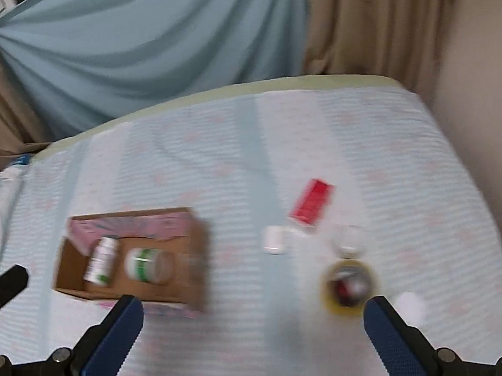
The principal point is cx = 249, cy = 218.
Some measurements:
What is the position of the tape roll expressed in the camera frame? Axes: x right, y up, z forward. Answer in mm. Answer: (158, -101, 395)
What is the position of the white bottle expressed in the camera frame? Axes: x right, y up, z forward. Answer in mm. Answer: (-314, -79, 488)
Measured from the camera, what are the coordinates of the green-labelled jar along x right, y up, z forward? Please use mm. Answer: (-191, -77, 448)
